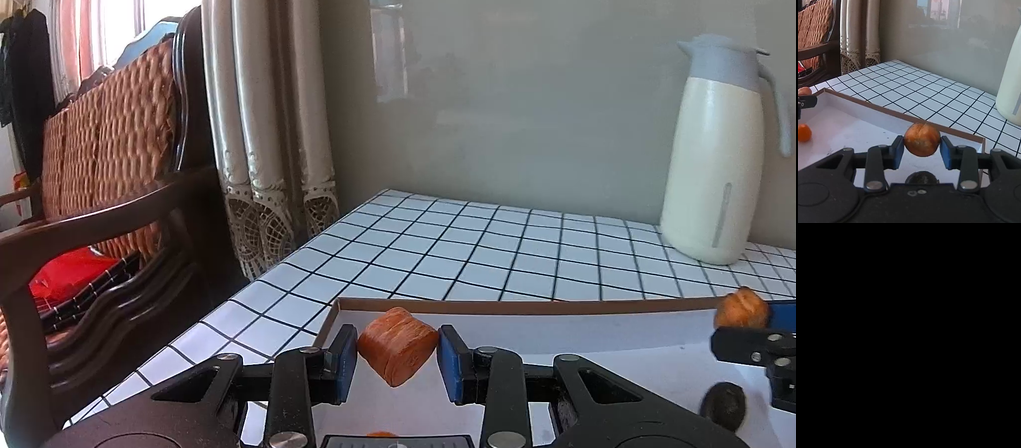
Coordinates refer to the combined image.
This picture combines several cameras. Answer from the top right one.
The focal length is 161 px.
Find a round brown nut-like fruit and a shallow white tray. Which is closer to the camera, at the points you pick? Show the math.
Round brown nut-like fruit: pixel (922, 139), depth ~ 13.3 cm
Shallow white tray: pixel (874, 106), depth ~ 26.8 cm
Compare the depths: 13.3 < 26.8
Answer: round brown nut-like fruit
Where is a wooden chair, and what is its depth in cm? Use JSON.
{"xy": [808, 37], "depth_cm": 88.5}
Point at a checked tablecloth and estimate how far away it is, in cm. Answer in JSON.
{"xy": [926, 93], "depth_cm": 42.1}
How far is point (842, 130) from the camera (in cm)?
26.5
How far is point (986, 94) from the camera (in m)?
0.45
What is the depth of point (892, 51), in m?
0.66
